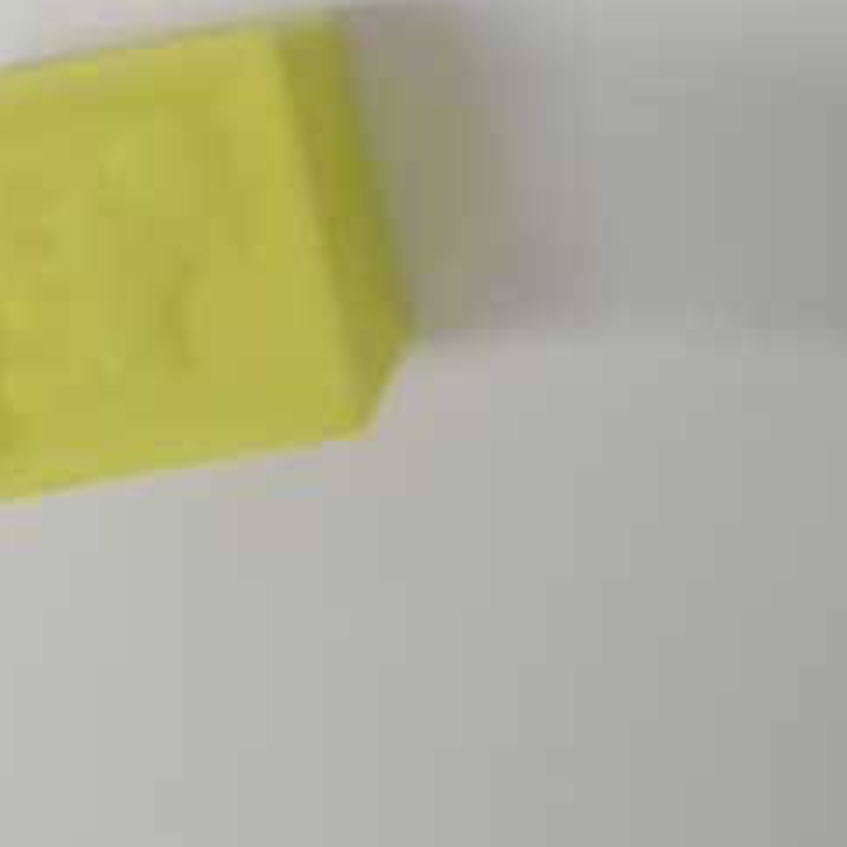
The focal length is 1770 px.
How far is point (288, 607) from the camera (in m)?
0.30
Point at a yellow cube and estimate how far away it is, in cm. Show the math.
Position in the image: (138, 229)
Endpoints: (99, 55), (181, 464)
Size in the image = sqrt((181 - 99)**2 + (464 - 55)**2) = 417 px
Physical size ~ 5.4 cm
Distance = focal length * physical size / size in the image = 1770 * 5.4 / 417 = 22.9 cm
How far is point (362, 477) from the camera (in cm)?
29.1
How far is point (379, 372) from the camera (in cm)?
25.3
